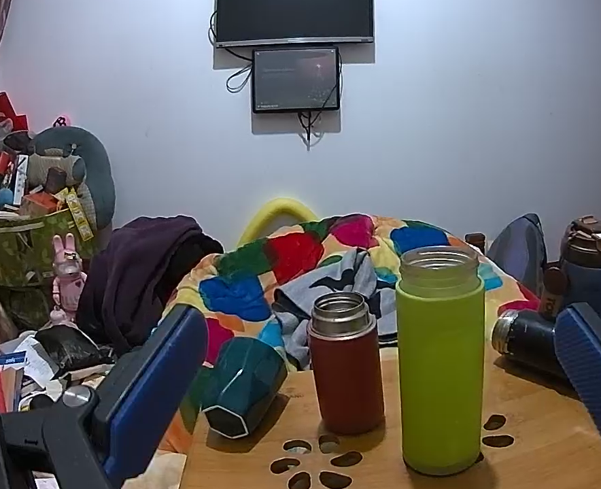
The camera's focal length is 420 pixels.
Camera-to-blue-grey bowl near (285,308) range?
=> I can't spot any blue-grey bowl.
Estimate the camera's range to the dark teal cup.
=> approx. 37.1 centimetres
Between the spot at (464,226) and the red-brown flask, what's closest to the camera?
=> the red-brown flask
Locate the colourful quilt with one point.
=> (310,261)
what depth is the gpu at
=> I don't see the gpu anywhere in the frame.
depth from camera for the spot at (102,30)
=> approx. 176.9 centimetres
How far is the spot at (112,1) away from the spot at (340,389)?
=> approx. 217.1 centimetres
